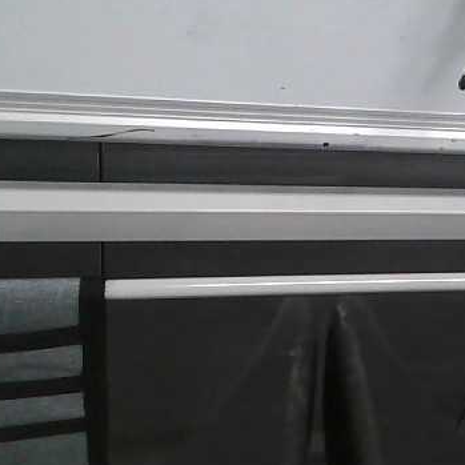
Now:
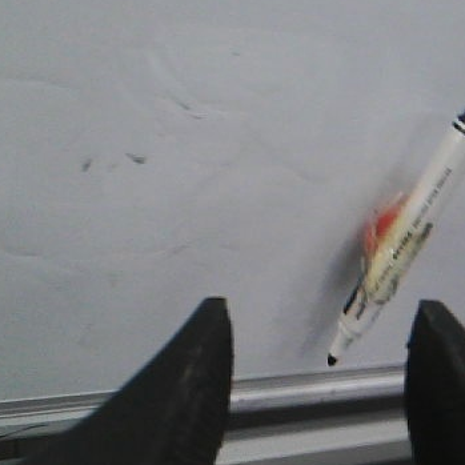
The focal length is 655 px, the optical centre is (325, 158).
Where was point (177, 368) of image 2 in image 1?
on the gripper
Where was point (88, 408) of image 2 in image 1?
[195, 118]
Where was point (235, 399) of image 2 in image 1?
[349, 132]
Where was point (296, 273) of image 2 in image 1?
out of view
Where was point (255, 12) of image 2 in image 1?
out of view
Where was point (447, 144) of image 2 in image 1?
out of view
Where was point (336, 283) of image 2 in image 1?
out of view
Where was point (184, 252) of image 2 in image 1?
out of view
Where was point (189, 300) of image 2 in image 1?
out of view
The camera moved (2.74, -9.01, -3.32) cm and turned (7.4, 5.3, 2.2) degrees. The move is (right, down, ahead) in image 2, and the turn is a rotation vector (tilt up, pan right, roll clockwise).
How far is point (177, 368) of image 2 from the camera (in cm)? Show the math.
Same point in image 1: it moves with the camera, so can't triangulate
Estimated depth ≈ 8.6 cm
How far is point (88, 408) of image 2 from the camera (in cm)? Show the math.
Same point in image 1: (195, 118)
Lens distortion: small
With the camera's turn undone = (195, 118) rotated by (-7.4, -5.3, -2.2) degrees = (131, 209)
Disparity in y = 209 − 408 = -199 px
Pixels from centre = 209 − 158 = 51 px
Depth = (focal length × move down − pixels from centre × move ahead) ÷ disparity = (655 × (-9.01) − 51 × (-3.32)) ÷ (-199) = (-5901.55 − (-169.32)) ÷ (-199) = -5732.23 ÷ (-199) = 28.8 cm
